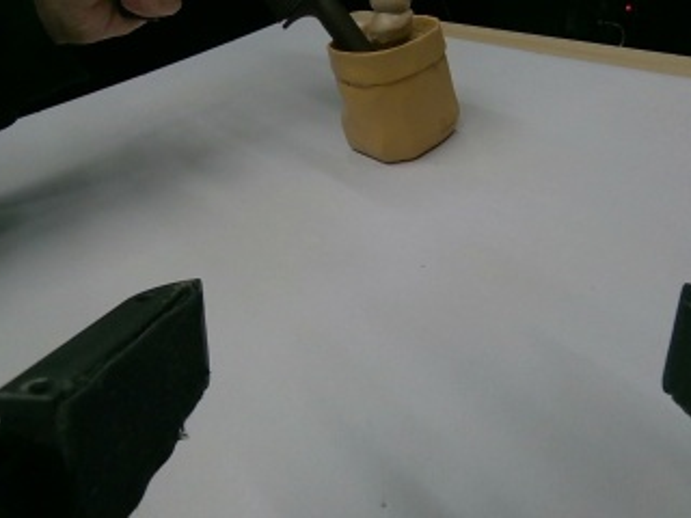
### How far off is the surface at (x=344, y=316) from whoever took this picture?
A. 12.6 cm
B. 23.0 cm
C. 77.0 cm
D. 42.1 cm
B

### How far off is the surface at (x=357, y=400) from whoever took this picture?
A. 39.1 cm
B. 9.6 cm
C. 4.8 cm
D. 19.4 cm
D

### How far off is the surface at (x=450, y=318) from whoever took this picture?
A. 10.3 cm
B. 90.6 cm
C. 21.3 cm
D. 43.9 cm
C

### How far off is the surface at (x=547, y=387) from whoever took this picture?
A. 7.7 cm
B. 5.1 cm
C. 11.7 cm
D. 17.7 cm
D

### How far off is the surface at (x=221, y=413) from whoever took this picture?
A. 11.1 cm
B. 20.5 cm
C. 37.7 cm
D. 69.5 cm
B

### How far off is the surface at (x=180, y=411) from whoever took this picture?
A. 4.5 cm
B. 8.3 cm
B

